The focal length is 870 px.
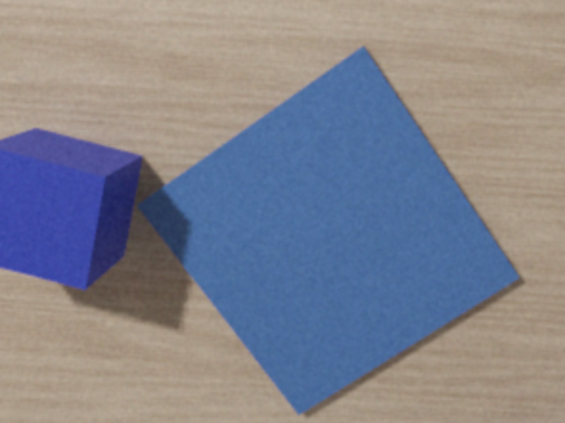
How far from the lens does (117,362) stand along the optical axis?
0.36 metres

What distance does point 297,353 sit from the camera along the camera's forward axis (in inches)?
13.35

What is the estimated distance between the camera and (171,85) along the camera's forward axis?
0.33m

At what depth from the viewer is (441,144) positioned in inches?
12.46

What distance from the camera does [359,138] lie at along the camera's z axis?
12.44 inches

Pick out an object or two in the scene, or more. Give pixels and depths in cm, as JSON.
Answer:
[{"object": "cube", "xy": [54, 207], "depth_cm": 30.1}, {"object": "tile", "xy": [330, 234], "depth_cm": 32.6}]

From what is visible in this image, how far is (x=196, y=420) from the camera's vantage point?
1.174 ft

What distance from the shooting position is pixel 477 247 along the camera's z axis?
318 millimetres
